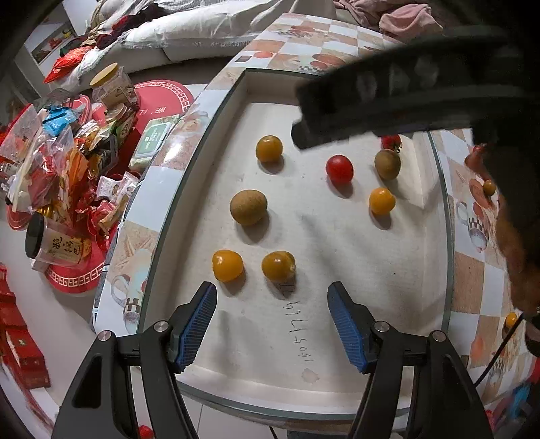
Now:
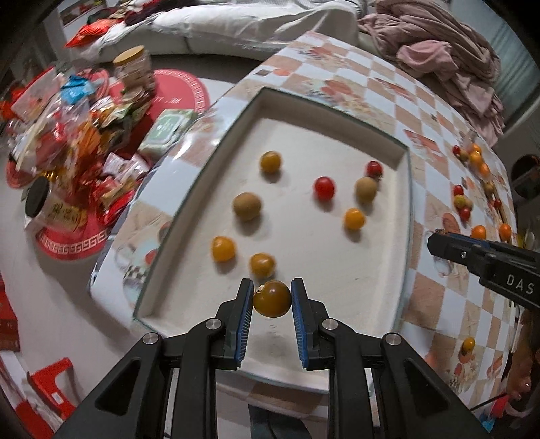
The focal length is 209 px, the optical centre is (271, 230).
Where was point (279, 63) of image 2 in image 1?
[260, 47]
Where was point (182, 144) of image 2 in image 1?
[167, 149]
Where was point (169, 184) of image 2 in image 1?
[156, 197]
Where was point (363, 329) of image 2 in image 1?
[410, 328]
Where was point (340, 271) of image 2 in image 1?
[374, 268]
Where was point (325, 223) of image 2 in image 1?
[347, 211]
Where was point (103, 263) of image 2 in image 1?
[100, 298]
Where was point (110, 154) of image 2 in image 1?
[101, 177]
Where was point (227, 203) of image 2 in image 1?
[225, 207]
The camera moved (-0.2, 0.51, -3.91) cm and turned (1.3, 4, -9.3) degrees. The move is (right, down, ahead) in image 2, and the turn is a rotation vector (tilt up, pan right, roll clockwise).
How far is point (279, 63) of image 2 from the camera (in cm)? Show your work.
In image 1: (260, 47)
Lens distortion: too large to triangulate
Estimated depth ≈ 30.2 cm
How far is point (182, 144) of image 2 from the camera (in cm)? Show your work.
In image 1: (167, 149)
Lens distortion: too large to triangulate
Estimated depth ≈ 22.5 cm
